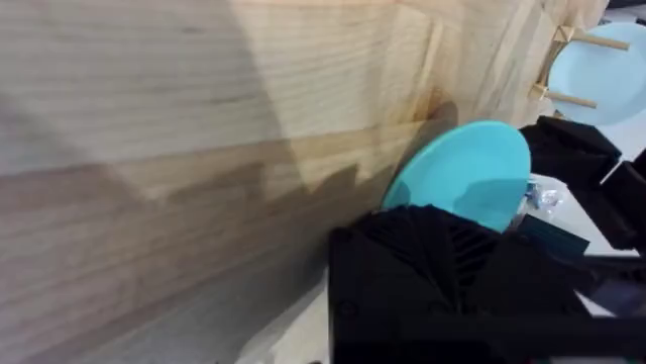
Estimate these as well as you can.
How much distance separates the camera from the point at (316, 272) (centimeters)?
16.7 cm.
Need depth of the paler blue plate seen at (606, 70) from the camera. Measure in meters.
0.421 m.
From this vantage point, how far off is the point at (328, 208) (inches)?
5.9 in.
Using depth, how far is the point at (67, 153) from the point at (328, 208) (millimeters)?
100 mm.
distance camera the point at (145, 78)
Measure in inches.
2.7 in.
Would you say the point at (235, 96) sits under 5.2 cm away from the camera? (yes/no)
No.
